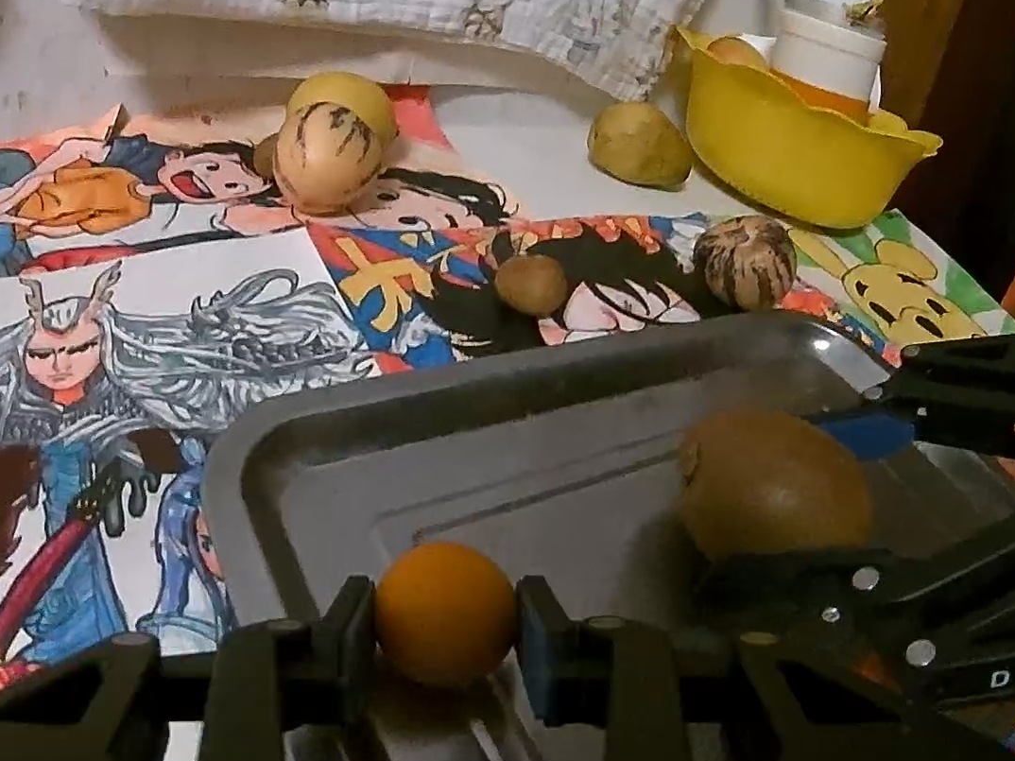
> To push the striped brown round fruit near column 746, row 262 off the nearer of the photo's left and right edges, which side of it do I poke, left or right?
left
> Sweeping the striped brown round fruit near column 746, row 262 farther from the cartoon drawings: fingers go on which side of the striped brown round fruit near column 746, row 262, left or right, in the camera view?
left
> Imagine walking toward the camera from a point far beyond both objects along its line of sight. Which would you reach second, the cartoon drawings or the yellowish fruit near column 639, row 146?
the cartoon drawings
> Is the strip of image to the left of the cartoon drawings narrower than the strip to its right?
yes
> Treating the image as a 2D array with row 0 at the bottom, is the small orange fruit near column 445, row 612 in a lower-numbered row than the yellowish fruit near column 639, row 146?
yes
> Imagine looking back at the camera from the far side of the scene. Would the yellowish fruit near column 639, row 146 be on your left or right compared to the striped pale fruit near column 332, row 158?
left
